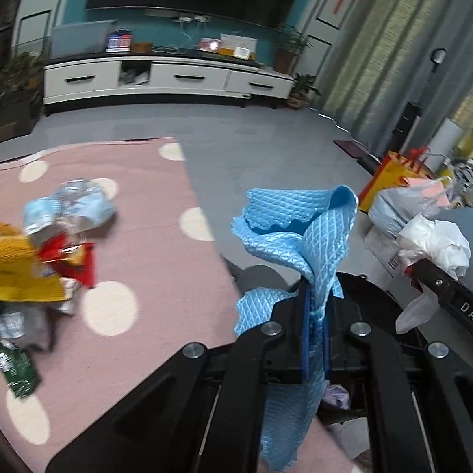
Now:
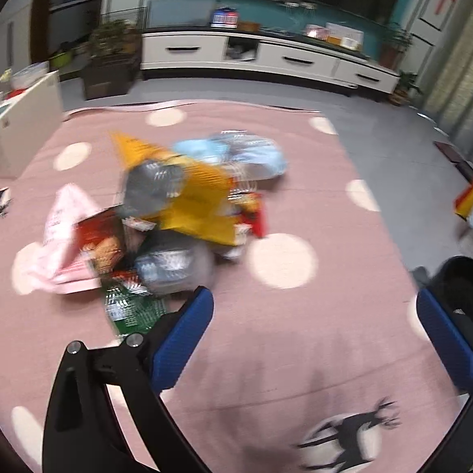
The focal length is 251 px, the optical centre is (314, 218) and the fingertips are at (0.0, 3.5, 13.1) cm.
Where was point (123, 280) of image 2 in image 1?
out of view
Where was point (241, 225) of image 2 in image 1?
[68, 280]
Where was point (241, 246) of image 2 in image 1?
[70, 299]
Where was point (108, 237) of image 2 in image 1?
out of view
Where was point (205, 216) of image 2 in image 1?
[15, 284]
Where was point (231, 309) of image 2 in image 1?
[68, 360]
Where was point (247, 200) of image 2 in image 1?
[79, 252]
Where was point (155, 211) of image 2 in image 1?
out of view
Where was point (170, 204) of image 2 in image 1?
out of view
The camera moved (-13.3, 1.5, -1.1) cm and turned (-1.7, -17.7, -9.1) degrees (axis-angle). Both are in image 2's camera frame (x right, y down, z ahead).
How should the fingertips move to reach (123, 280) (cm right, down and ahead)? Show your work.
In image 1: out of view, so can't triangulate
Depth ≈ 16.3 cm
Right of the camera ≈ -16.3 cm
Down from the camera ≈ 5.2 cm
From the fingertips = (right, down, depth) − fingertips = (-16.3, 5.2, 16.3) − (0.0, 3.5, 13.1) = (-16.3, 1.7, 3.2) cm
Would the fingertips close on that exact spot? no
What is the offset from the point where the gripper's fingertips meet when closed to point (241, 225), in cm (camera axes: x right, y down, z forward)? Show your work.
In image 1: (68, 280)
Lens distortion: too large to triangulate
Depth ≈ 25.0 cm
Right of the camera ≈ -7.5 cm
Down from the camera ≈ 0.7 cm
From the fingertips = (right, down, depth) − fingertips = (-7.5, 0.7, 25.0) − (0.0, 3.5, 13.1) = (-7.5, -2.8, 11.9) cm
Would the fingertips close on that exact spot? no
